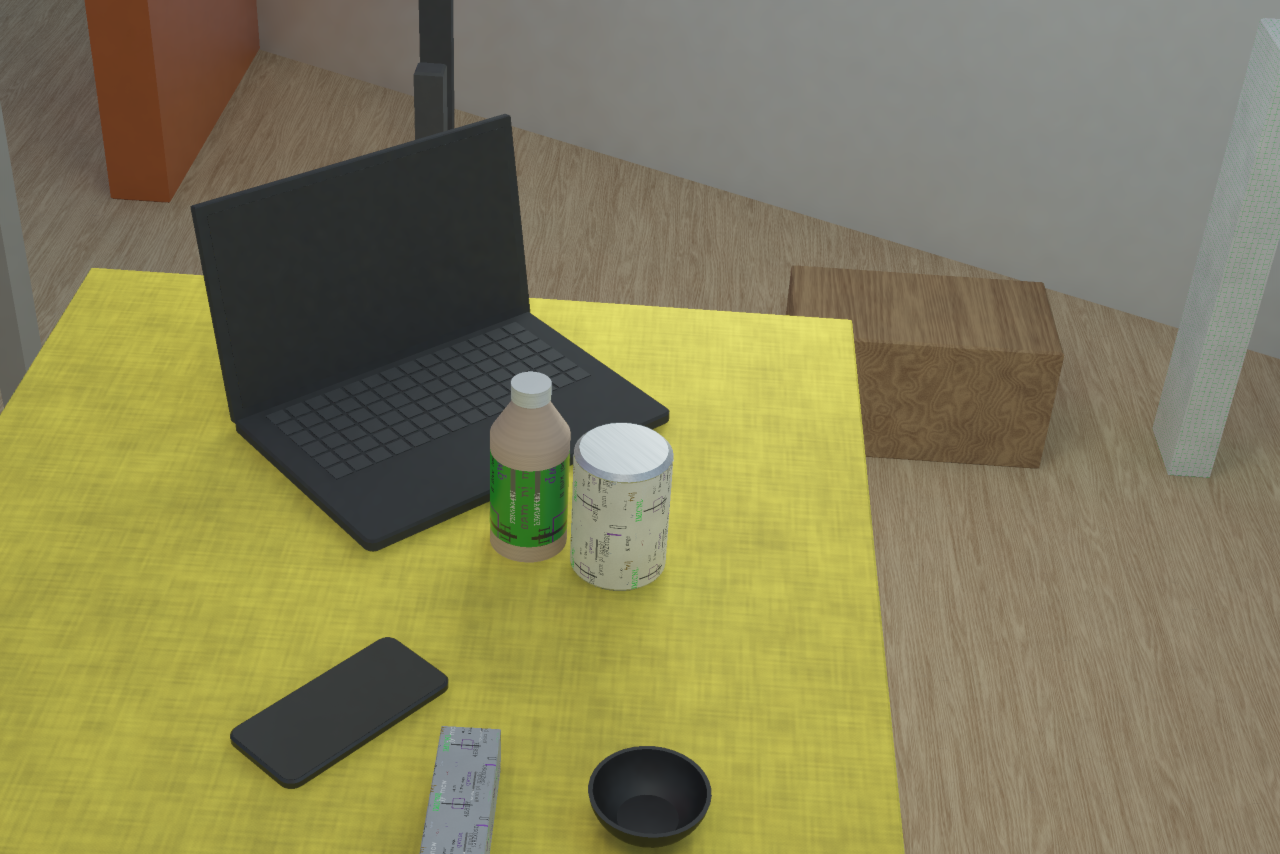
Along the camera's viewing axis, the can near 620,506 is 1.29 meters out.
The laptop near 390,329 is at a depth of 1.55 meters.
Between the bottle near 529,473 and the phone near 338,712, the distance is 0.23 meters.
Between the spot at 526,187 and the bottle near 529,473, the one closer to the camera is the bottle near 529,473.
Comparing how far the phone near 338,712 and the spot at 1169,180 are from the camera, the nearer is the phone near 338,712.
Given the spot at 1030,588 and the spot at 517,337, the farther one from the lens is the spot at 1030,588.
